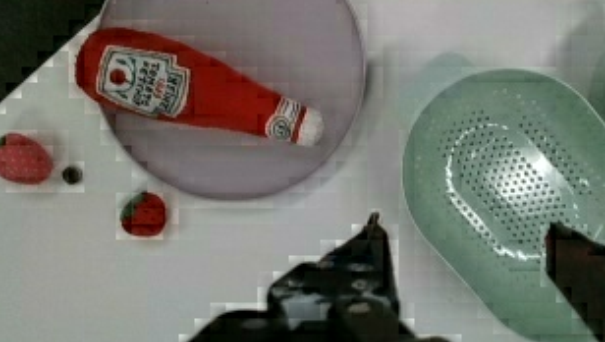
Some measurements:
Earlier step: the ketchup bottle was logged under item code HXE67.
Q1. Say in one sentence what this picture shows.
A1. The picture shows a robot gripper's view of a white surface with a ketchup bottle on a plate, a green strainer and a few small strawberry-like items.

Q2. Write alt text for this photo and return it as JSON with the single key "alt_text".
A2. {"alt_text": "Ketchup bottle on a round plate beside a pale green strainer and small red strawberry-like items, seen from above by a gripper camera"}

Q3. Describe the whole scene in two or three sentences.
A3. A red ketchup bottle that looks like a soft toy lies on a round grey-purple plate on a white surface. To the left are two red strawberry-like items and a small dark round object, and to the right is a pale green strainer with many small holes. Dark gripper parts show at the bottom and right edges of the view.

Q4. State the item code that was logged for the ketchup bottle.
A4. The ketchup bottle was logged under item code HXE67.

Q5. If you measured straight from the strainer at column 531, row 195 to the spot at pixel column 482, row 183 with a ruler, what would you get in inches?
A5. 1.8in

